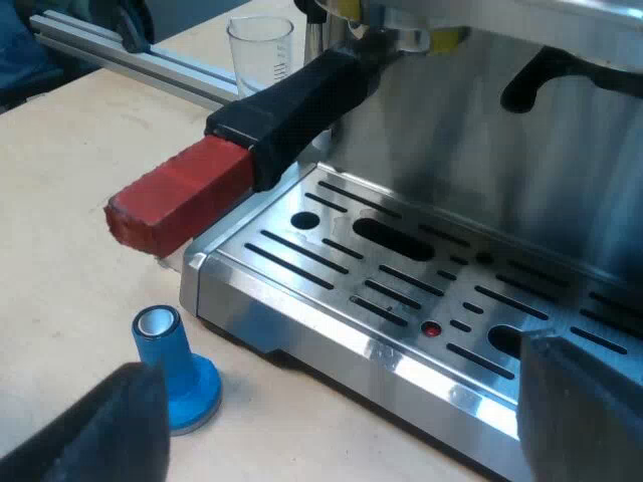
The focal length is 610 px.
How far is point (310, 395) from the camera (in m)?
0.37
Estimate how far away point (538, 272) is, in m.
0.36
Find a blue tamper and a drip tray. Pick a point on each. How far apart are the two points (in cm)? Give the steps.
Blue tamper: at (193, 382), depth ≈ 34.8 cm
Drip tray: at (374, 266), depth ≈ 36.6 cm
Difference across the image ≈ 12.2 cm
Depth difference = 36.6 - 34.8 = 1.8 cm
Total distance = √(difference across the image² + depth difference²) = √(12.2² + 1.8²) = 12.3 cm
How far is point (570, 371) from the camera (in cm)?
9.2
